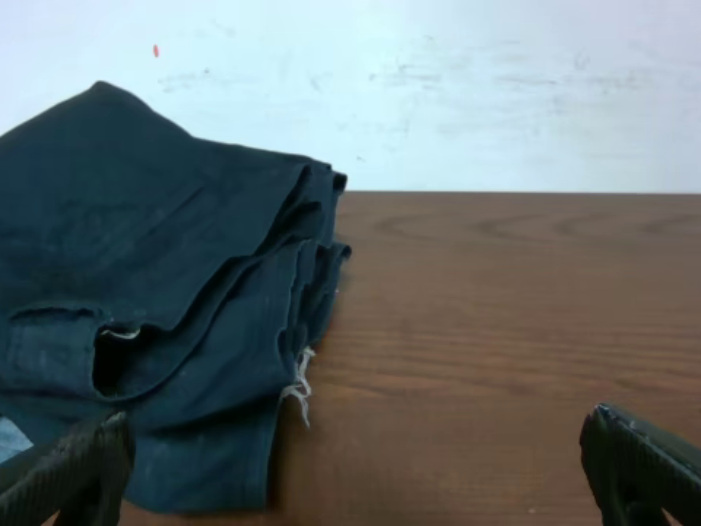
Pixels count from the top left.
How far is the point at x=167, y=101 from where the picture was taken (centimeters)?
Roughly 55 cm.
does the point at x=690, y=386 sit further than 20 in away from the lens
No.
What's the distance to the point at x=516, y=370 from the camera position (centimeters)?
Roughly 34 cm.
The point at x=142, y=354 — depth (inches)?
Roughly 8 in.
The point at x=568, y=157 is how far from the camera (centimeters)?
Roughly 59 cm.
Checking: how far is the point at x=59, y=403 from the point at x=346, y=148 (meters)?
Roughly 0.45 m.
